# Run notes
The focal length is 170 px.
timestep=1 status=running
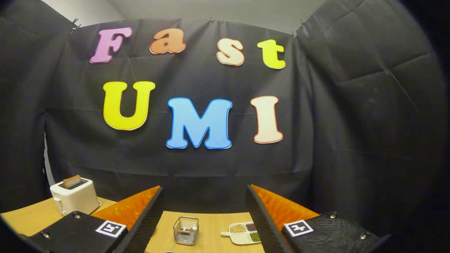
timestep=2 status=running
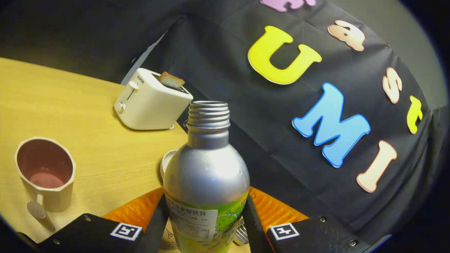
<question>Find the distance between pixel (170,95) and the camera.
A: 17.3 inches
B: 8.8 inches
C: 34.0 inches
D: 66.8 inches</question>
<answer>A</answer>
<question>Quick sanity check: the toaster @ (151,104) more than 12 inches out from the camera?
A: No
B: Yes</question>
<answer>B</answer>
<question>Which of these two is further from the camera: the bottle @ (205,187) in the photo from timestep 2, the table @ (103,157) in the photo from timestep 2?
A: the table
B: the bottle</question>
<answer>A</answer>
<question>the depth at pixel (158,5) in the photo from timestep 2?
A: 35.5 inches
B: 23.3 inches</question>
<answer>B</answer>
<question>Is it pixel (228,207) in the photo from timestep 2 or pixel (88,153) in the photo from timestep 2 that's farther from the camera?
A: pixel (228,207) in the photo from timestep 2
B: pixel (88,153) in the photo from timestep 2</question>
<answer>B</answer>
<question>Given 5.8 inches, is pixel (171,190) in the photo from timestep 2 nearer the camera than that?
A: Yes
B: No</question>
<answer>A</answer>
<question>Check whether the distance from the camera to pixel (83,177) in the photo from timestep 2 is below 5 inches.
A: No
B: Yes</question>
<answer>A</answer>
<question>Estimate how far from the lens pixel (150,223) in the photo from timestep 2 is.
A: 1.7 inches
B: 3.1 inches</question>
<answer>B</answer>
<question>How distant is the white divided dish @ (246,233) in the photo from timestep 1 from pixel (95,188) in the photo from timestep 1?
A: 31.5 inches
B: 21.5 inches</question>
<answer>A</answer>
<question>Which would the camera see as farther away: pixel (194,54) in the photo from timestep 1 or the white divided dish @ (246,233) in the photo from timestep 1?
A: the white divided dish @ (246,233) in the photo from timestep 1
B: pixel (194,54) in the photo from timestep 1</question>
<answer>B</answer>
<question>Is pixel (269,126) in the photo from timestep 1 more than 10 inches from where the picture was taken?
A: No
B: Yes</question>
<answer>B</answer>
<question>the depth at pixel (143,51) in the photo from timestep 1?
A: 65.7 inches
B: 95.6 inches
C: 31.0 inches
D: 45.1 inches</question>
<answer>C</answer>
